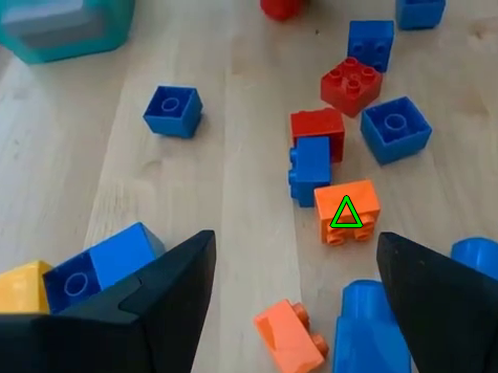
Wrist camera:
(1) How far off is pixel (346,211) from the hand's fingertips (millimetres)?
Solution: 75mm
